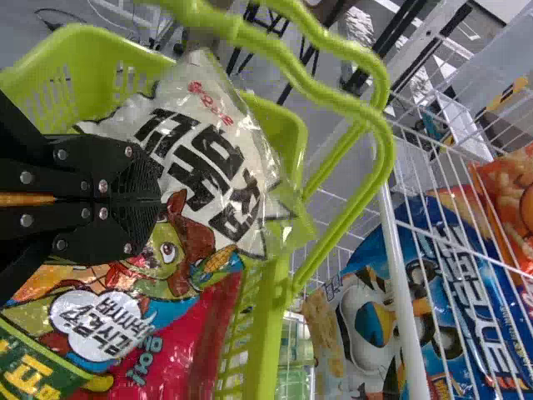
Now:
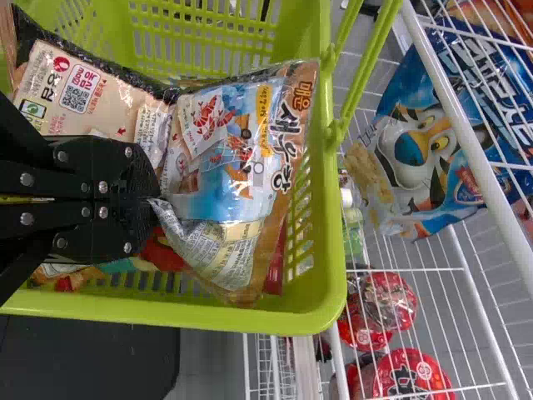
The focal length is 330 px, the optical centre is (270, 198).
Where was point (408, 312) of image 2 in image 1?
out of view
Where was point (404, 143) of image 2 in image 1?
[367, 314]
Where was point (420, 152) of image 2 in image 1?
[381, 332]
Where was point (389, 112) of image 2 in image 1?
[360, 269]
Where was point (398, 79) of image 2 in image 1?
[377, 237]
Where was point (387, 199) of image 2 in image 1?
[337, 372]
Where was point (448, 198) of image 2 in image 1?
[403, 399]
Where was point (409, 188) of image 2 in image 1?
[362, 369]
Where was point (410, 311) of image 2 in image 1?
out of view
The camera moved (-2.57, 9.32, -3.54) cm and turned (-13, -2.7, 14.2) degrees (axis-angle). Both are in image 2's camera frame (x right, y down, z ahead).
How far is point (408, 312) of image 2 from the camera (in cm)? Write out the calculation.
In image 1: out of view, so can't triangulate
Depth ≈ 54.7 cm
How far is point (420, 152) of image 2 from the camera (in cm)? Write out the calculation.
In image 1: (381, 332)
Lens distortion: small
Corrected for the turn = (381, 332) rotated by (13, 2.7, -14.2) degrees = (412, 222)
Shift in y = 222 − 152 = 70 px
Pixels from centre = 222 − 198 = 24 px
Depth = (focal length × move down − pixels from centre × move ahead) / shift = (330 × 9.32 − 24 × (-3.54)) / 70 = (3075.6 − (-84.96)) / 70 = 3160.56 / 70 = 45.2 cm
